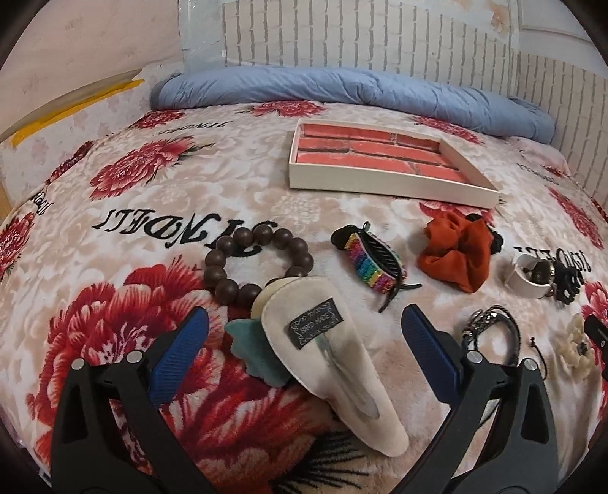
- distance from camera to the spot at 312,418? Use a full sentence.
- The distance from the camera to the spot at 312,418 comes out to 10.5 cm.
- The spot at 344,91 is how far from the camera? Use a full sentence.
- The camera is separated from the spot at 344,91 by 75.6 cm.
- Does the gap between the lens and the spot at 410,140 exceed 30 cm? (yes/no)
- yes
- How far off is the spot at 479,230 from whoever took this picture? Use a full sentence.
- The spot at 479,230 lies at roughly 16.5 cm from the camera.
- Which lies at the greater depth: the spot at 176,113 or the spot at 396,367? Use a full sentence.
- In this photo, of the spot at 176,113 and the spot at 396,367, the more distant one is the spot at 176,113.
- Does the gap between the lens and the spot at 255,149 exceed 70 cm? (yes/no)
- no
